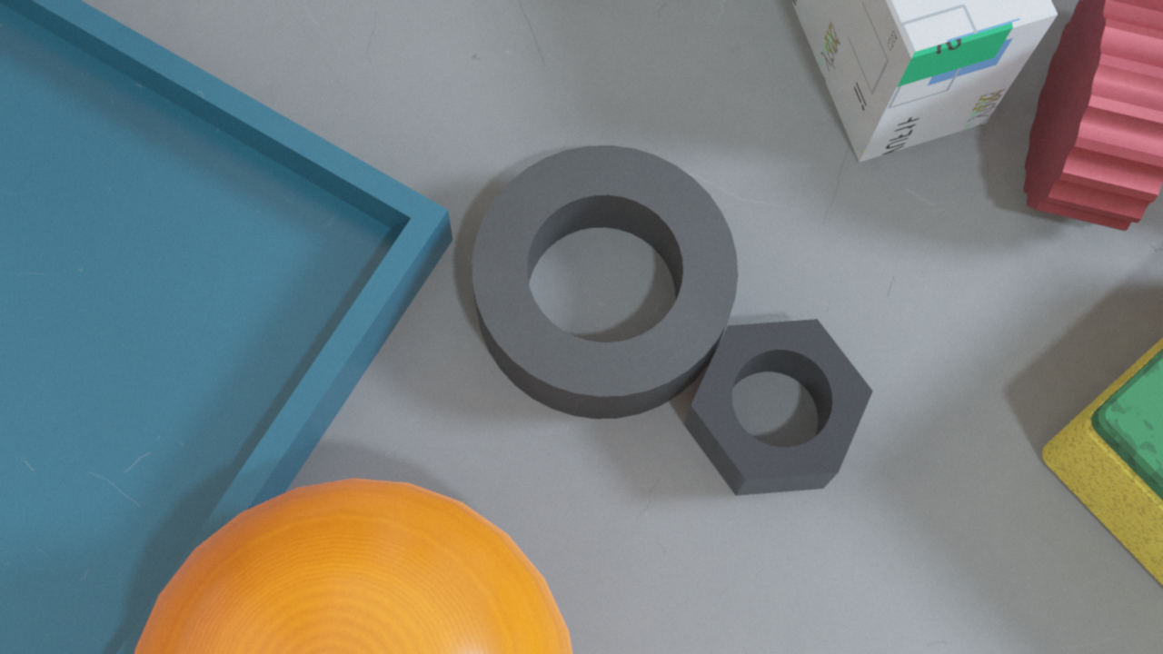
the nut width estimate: 0.032 m
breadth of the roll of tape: 0.054 m
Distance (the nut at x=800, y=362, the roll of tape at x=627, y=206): 0.049 m
